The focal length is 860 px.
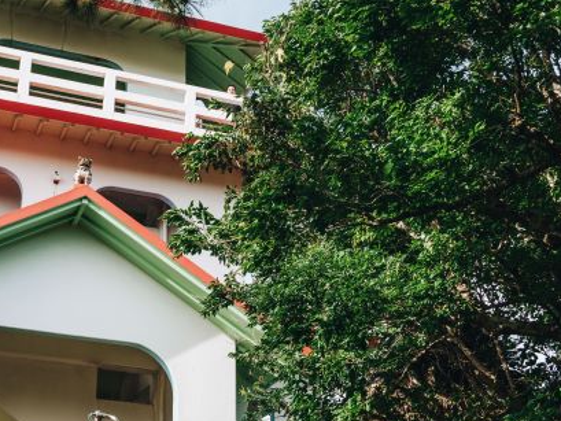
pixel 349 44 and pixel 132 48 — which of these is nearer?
pixel 349 44

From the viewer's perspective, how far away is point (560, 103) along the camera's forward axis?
18.2 feet

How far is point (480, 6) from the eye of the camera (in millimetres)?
4993

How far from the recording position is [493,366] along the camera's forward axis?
22.3 ft

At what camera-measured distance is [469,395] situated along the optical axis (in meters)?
6.54

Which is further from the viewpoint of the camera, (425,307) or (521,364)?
(521,364)

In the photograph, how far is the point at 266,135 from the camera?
610 cm

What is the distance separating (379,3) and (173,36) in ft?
41.9

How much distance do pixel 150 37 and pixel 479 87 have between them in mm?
13427

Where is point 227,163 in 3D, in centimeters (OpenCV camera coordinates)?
(-45, -38, 717)

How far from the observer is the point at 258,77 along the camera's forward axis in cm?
718

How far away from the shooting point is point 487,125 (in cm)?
511

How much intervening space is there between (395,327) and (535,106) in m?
1.63

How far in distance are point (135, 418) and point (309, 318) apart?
8.59 metres

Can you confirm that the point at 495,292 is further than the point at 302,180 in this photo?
Yes

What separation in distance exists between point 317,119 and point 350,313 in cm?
127

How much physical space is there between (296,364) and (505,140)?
7.98 feet

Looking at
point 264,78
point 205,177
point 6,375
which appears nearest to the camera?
point 264,78

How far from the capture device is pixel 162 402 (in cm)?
1339

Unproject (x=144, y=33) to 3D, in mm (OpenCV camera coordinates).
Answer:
(-2741, -3518, 17431)

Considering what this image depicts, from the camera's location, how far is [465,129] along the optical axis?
16.6 ft

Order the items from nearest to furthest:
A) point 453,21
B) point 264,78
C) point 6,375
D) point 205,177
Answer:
1. point 453,21
2. point 264,78
3. point 6,375
4. point 205,177

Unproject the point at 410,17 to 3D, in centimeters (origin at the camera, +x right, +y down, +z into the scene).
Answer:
(70, -106, 508)
